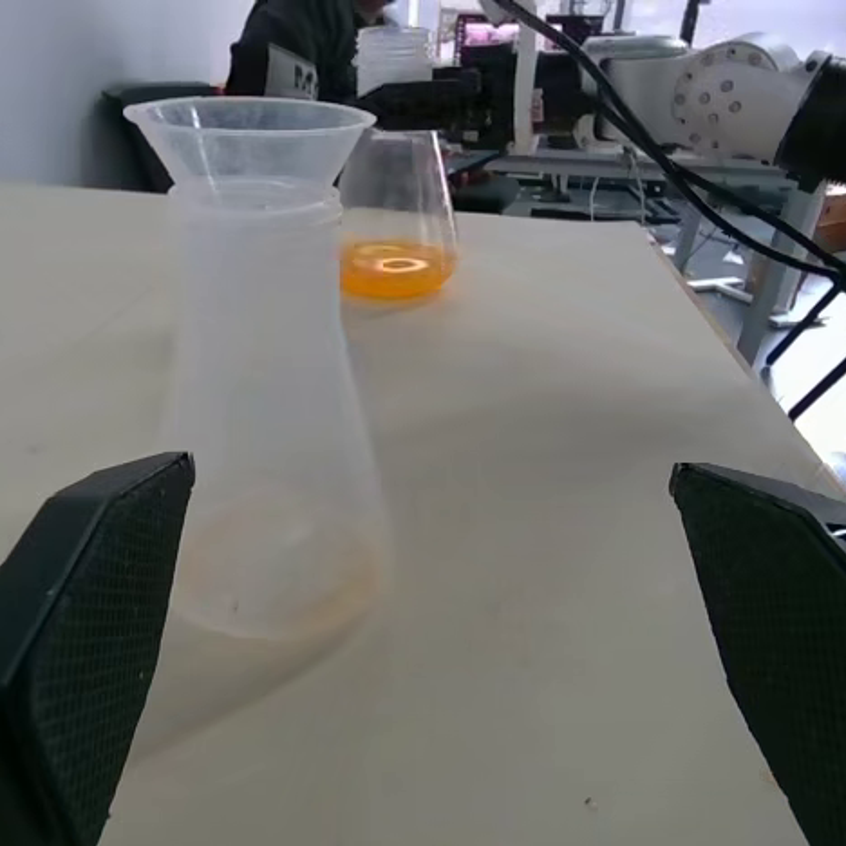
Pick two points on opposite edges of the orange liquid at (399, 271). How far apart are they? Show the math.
Actual span ≈ 3.5 cm
Opposite edges: (399, 241), (399, 299)
Span in the image = 299 − 241 = 58 px
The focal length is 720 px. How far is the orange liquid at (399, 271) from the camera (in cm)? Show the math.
Distance from the camera = focal length × actual span ÷ span in the image = 720 × 3.5 ÷ 58 = 43.4 cm
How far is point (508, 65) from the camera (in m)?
0.385
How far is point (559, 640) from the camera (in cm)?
20.8
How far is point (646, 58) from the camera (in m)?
0.365
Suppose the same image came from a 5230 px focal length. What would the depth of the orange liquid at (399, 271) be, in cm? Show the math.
Distance from the camera = focal length × actual span ÷ span in the image = 5230 × 3.5 ÷ 58 = 315.6 cm
